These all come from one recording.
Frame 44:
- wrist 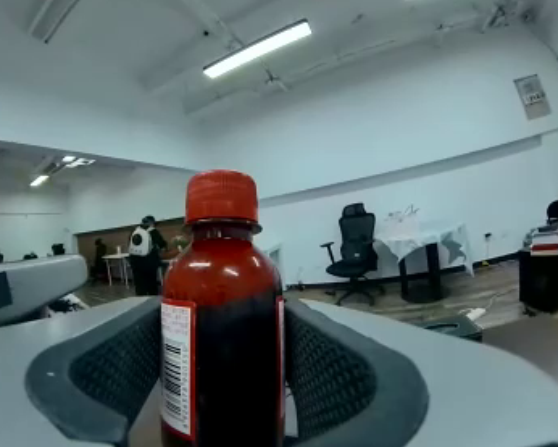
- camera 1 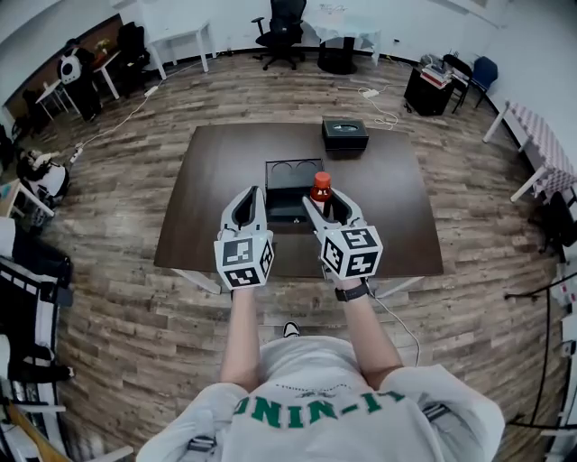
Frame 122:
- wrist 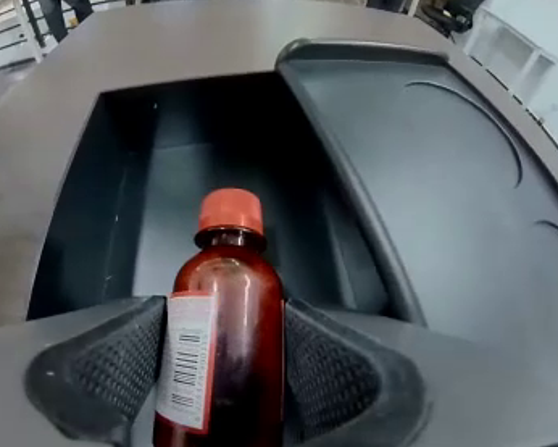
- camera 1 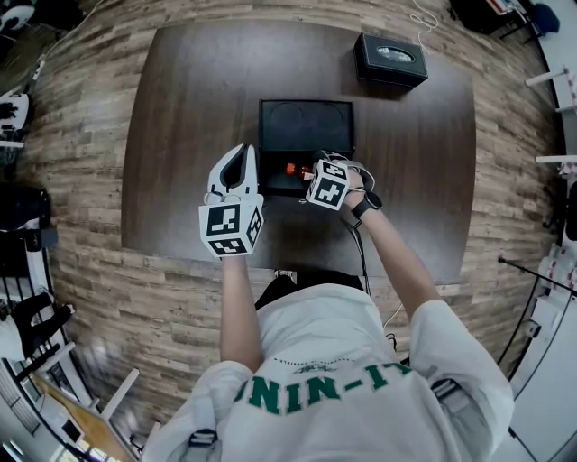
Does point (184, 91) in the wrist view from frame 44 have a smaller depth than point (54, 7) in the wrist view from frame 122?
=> No.
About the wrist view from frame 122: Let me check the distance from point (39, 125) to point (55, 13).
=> 6.8 feet.
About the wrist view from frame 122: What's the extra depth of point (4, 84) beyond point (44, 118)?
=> 3.0 feet.
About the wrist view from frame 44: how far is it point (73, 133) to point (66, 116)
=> 0.7 feet.
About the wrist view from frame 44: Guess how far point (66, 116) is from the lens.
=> 6.0 feet.
